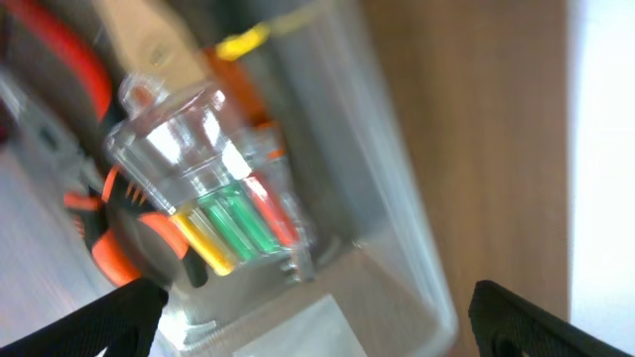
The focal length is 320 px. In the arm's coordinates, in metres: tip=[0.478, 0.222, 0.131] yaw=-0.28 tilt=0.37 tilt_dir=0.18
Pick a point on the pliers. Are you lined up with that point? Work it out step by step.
Pliers: pixel (122, 194)
Where the gripper would land: (255, 189)
Gap right in the image ≈ -0.075 m
Gap up in the image ≈ -0.002 m
Image right, in the arm's axes = (cos(yaw), sin(yaw)) = (cos(-0.28), sin(-0.28)) = (0.961, -0.276)
Image up, in the arm's axes = (-sin(yaw), cos(yaw)) = (0.276, 0.961)
Move = gap right × image right + gap up × image up = -0.075 × (0.961, -0.276) + (-0.002) × (0.276, 0.961) = (-0.073, 0.019) m
New position = tip + move = (0.478, 0.222) + (-0.073, 0.019) = (0.405, 0.241) m
Length of the move = √((-0.073)² + 0.019²) = 0.075 m
Lined up (within 0.02 m)? 0.075 ≥ 0.02, so no
